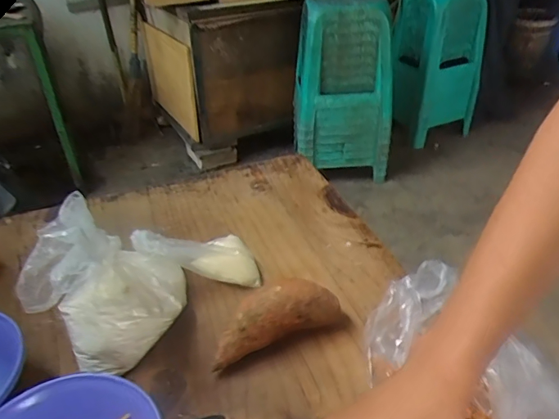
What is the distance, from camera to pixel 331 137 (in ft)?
7.876

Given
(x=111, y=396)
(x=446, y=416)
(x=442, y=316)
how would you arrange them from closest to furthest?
(x=446, y=416) < (x=442, y=316) < (x=111, y=396)

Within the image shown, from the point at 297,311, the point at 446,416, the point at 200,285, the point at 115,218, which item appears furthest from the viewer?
the point at 115,218

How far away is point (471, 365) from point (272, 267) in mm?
303

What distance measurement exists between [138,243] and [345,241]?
25.1 centimetres

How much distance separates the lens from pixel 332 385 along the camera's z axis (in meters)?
0.405

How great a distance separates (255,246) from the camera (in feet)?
1.904

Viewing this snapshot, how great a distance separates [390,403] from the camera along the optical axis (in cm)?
27.4

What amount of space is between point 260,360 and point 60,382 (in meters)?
0.172

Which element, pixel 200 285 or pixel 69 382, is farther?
pixel 200 285

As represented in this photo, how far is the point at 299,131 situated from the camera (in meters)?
2.392

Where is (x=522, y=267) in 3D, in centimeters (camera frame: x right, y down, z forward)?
(15.6, 3.7, 29.3)

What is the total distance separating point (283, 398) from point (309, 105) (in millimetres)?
2029

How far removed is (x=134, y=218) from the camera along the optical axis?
0.661 m

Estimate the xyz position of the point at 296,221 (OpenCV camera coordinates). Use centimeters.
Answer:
(2.3, 1.6, 62.1)

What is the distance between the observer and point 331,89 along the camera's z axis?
7.639 feet

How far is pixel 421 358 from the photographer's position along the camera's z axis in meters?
0.292

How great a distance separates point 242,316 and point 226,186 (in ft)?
1.105

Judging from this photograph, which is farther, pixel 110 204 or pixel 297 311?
pixel 110 204

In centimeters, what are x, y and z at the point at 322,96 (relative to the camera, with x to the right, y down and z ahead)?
(21.6, -57.0, 230.9)

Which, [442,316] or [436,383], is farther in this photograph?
[442,316]

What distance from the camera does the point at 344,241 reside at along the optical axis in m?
0.577

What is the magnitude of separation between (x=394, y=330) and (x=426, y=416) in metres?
0.171
